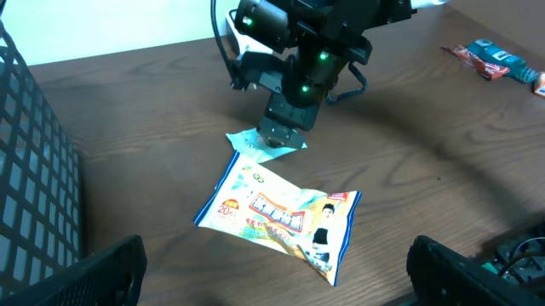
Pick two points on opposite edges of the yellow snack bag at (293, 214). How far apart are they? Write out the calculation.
Physical size ≈ 21.9 cm
Opposite edges: (219, 182), (348, 239)
Size in pixels = sqrt((348 - 219)^2 + (239 - 182)^2) = 141 px
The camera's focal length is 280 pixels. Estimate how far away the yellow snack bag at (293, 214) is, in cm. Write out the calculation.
Distance from the camera = focal length * physical size / size in pixels = 280 * 21.9 / 141 = 43.5 cm
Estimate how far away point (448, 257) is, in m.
0.075
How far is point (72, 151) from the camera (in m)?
0.419
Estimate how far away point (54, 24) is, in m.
0.594
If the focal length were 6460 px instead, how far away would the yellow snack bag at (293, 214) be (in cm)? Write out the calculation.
Distance from the camera = focal length * physical size / size in pixels = 6460 * 21.9 / 141 = 1003.4 cm
